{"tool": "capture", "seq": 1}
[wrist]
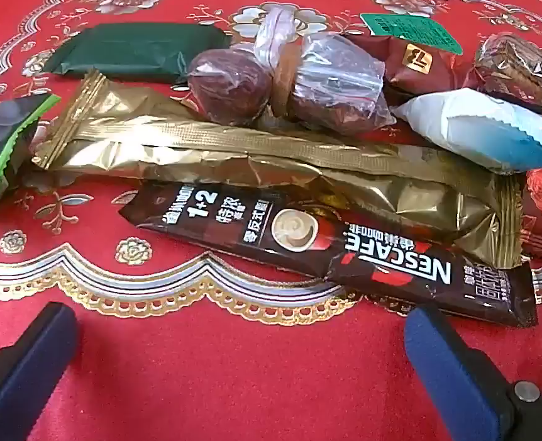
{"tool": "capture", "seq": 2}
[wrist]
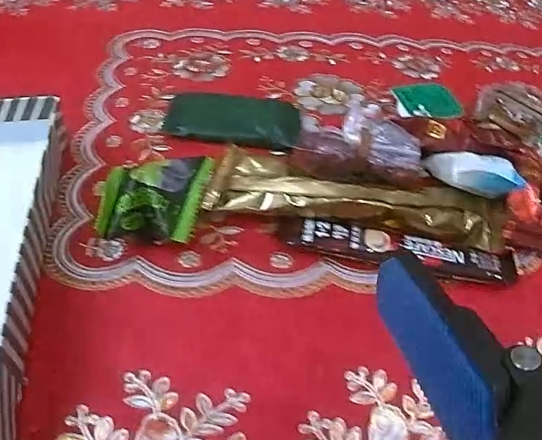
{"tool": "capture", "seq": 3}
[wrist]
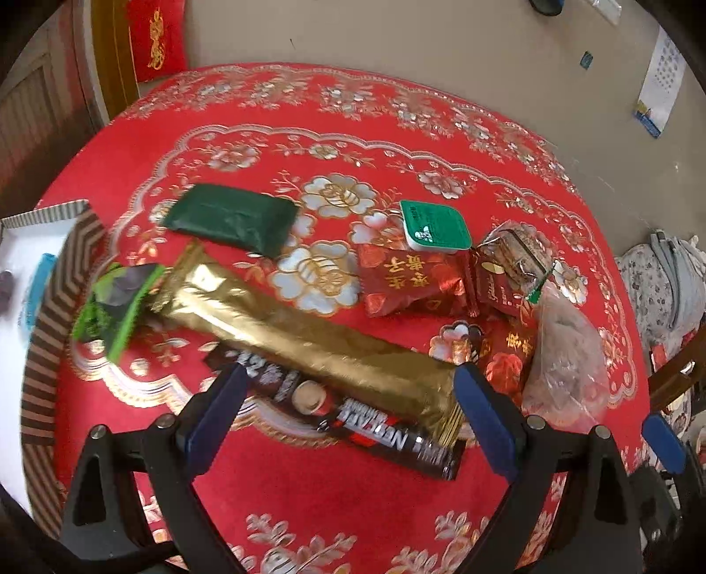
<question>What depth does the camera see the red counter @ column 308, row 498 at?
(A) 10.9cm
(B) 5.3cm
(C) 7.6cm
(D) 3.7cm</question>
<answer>A</answer>
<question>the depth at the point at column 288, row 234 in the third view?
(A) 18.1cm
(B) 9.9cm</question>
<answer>A</answer>
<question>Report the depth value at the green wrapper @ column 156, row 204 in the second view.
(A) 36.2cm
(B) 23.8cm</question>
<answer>B</answer>
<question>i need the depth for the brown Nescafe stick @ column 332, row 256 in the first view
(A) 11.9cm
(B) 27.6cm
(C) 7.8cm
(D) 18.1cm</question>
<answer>A</answer>
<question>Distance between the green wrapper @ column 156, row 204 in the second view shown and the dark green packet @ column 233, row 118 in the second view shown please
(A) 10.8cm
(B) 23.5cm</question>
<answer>A</answer>
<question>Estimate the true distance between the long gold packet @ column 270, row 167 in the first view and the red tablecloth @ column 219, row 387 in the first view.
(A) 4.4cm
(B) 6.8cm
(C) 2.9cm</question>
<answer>B</answer>
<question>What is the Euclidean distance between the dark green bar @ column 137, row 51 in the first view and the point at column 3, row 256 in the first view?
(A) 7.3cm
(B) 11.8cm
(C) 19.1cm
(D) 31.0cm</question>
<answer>B</answer>
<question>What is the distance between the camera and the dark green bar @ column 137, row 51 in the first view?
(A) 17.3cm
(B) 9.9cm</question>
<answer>A</answer>
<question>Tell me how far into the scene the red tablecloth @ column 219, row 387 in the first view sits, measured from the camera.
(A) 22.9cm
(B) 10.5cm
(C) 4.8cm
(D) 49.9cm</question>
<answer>B</answer>
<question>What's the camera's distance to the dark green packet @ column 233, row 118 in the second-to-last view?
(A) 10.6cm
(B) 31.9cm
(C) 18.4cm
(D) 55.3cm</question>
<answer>B</answer>
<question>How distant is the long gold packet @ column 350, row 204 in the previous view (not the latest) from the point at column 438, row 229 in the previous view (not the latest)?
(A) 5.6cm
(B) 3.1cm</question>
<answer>A</answer>
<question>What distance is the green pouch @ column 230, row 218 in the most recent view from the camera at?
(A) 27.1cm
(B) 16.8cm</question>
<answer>B</answer>
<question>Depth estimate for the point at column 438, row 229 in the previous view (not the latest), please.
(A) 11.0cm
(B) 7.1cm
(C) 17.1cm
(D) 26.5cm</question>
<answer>D</answer>
